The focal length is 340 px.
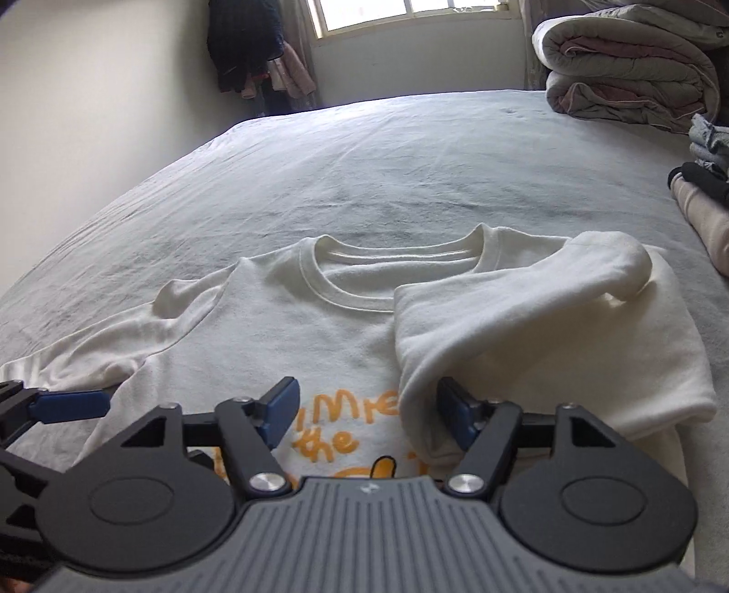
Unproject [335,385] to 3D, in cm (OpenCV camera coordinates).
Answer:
(-1.7, 4.3, 17.4)

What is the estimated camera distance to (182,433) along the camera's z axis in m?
0.072

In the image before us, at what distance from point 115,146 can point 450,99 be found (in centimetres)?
172.5

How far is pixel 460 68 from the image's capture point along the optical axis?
5.846 ft

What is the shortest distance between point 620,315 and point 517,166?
0.361 meters

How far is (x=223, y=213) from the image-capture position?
0.429m

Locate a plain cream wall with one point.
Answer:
[91, 114]

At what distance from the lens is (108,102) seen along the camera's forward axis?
119.5cm

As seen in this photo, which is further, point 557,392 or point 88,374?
point 88,374

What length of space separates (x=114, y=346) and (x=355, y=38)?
8.214 feet

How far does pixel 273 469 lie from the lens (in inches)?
2.39

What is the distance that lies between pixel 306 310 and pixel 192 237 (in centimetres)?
25.5

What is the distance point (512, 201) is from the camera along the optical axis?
319 mm

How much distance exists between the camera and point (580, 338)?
0.116 metres

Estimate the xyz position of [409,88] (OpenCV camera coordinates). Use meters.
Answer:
(0.294, -1.472, 1.982)

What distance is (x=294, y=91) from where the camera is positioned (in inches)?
81.04

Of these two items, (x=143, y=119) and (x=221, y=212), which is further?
(x=143, y=119)

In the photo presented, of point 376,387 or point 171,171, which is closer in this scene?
point 376,387
